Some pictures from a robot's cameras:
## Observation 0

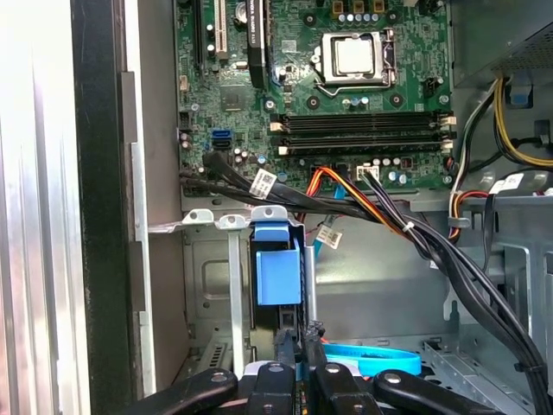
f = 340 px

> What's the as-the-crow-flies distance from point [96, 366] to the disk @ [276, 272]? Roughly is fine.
It comes to 9 cm.
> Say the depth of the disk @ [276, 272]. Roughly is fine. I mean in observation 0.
17 cm.
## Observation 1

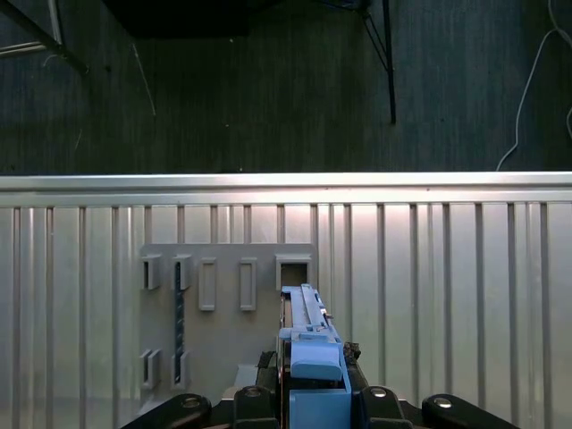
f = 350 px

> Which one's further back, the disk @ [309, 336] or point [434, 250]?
It would be point [434, 250].
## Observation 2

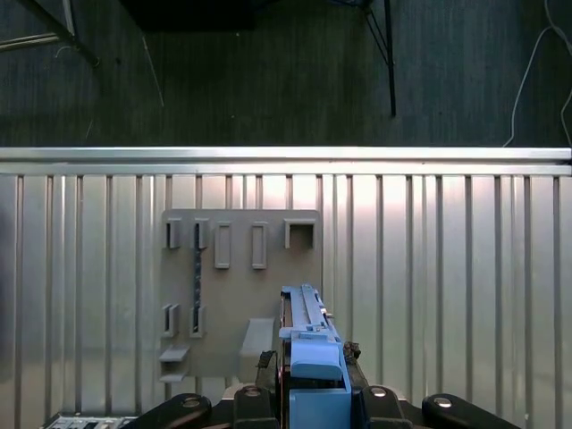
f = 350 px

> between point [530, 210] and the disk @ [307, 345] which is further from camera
Point [530, 210] is farther.
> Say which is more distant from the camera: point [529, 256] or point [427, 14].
point [427, 14]
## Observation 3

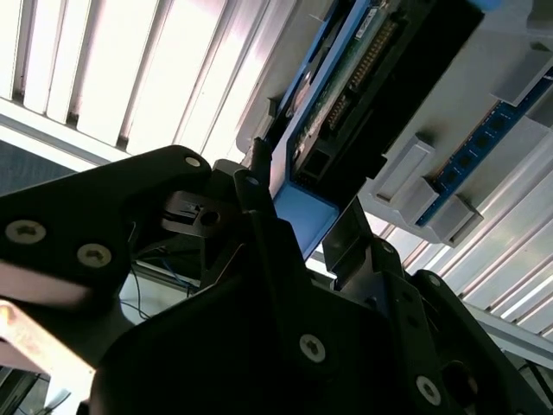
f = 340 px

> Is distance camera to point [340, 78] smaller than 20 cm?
yes
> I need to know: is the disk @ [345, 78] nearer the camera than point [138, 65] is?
yes
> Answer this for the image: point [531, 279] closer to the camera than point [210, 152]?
no
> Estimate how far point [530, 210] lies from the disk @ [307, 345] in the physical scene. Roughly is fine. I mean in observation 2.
Approximately 47 cm.
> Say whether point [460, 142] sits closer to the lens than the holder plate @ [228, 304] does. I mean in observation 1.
no
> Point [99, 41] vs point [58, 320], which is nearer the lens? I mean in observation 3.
It looks like point [58, 320] is nearer.
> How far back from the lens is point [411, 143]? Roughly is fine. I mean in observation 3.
Approximately 25 cm.
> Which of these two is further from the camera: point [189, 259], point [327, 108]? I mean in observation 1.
Point [327, 108], it's more distant.
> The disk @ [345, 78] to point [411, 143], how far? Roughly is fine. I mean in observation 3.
About 17 cm.
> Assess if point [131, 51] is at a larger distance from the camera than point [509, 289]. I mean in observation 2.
yes
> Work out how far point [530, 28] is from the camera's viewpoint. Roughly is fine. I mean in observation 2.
The camera is 132 cm from point [530, 28].
